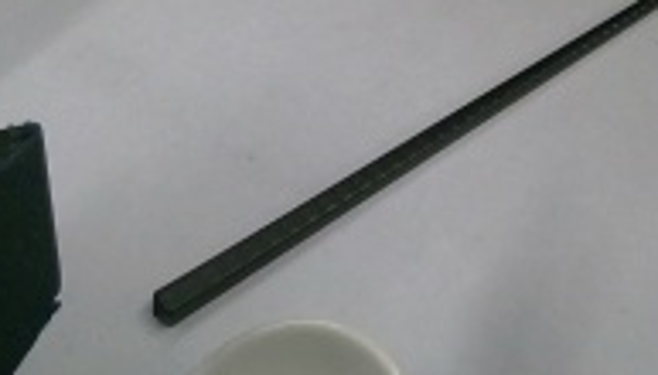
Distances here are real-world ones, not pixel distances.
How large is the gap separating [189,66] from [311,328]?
0.087 meters

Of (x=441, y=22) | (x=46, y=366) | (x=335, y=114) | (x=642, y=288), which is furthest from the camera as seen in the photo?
(x=441, y=22)

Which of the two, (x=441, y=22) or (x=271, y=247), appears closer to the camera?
(x=271, y=247)

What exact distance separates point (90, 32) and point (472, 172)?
4.15 inches

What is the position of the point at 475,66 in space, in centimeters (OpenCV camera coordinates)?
(4.0, -3.3, 19.8)

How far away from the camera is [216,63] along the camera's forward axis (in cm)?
19.0

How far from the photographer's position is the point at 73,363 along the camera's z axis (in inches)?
5.64

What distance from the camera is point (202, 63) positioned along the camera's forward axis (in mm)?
190

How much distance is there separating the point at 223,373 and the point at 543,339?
66mm

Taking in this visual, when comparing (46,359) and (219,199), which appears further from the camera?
(219,199)

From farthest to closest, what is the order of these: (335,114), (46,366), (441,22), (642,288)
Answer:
(441,22), (335,114), (642,288), (46,366)

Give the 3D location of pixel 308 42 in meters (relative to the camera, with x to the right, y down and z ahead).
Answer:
(-0.005, -0.039, 0.198)

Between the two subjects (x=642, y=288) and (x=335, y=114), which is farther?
(x=335, y=114)

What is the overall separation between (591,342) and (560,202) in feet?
0.112

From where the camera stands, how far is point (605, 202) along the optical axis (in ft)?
0.574

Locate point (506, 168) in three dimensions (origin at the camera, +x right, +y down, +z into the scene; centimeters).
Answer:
(4.3, -0.5, 17.8)

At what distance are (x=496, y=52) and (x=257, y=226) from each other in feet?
0.281

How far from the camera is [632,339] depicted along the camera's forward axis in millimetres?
156

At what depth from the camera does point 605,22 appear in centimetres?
21.0

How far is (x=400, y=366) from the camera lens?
148mm

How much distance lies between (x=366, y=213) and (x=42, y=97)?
0.083 meters

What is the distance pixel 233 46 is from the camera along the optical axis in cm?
19.4

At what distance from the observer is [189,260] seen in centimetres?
15.8
